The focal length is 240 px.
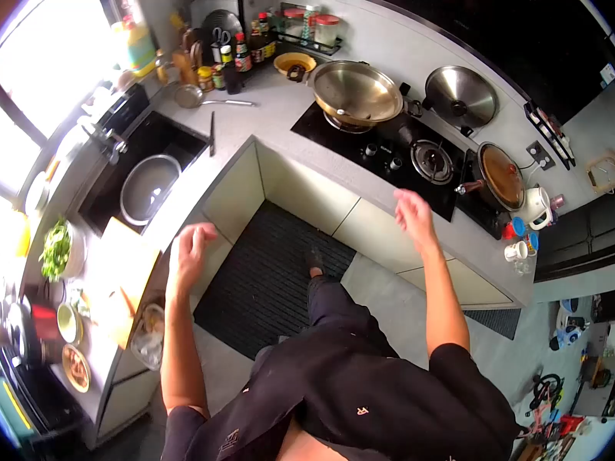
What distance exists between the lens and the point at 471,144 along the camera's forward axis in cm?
91.7

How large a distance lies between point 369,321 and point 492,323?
6.315 ft

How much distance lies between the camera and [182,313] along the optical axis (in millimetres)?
349

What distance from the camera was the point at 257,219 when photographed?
150.9cm

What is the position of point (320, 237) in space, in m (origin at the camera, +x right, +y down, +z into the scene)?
(0.085, 0.042, 1.517)

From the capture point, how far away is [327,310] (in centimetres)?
72.1

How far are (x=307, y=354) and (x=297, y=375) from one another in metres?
0.059

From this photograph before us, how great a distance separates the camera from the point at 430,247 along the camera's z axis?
434mm

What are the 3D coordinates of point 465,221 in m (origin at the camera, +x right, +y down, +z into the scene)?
(0.653, -0.039, 0.820)

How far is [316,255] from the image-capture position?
1465 millimetres

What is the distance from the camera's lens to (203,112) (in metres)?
0.871

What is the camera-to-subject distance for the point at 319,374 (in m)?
0.291

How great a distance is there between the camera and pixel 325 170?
82.6 cm

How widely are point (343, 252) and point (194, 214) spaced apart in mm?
1006

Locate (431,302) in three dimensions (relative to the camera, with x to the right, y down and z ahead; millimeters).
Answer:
(255, 149, 425)

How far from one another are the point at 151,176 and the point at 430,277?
1161mm
